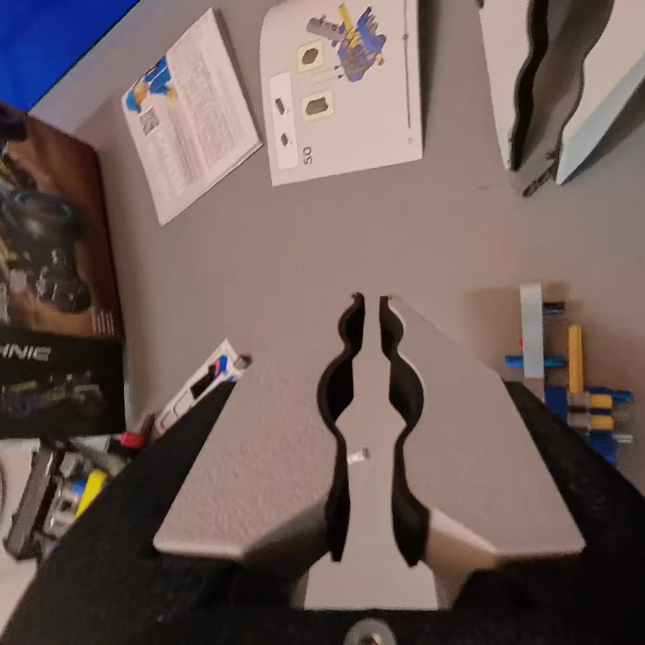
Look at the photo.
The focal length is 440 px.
Measured from the camera, the spot at 505,214 sits behind the spot at 97,542 by 13.7 centimetres.
The straight-line distance between the spot at 14,241 and the spot at 306,258 is 19.8 centimetres.
From the lens, the spot at 563,82 is about 20.0 centimetres away.
In this image, the depth of the spot at 306,258 is roughly 27.0 centimetres.
Between the spot at 16,529 and the spot at 14,241, the lens is nearest to the spot at 16,529.
In this image, the depth of the spot at 272,307 is roughly 27.8 centimetres.
